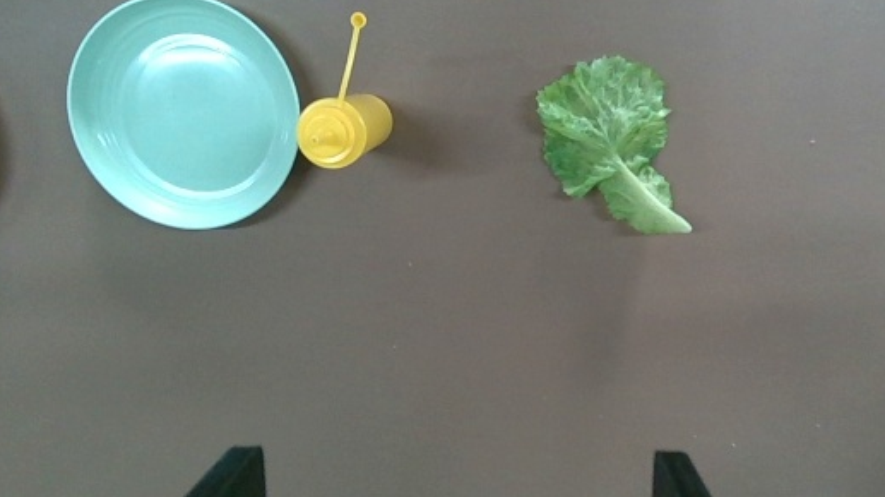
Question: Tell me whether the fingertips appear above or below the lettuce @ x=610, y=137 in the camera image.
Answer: below

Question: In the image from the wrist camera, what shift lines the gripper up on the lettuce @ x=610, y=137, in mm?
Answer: right 102 and up 87

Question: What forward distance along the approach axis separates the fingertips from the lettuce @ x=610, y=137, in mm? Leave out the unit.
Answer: 419

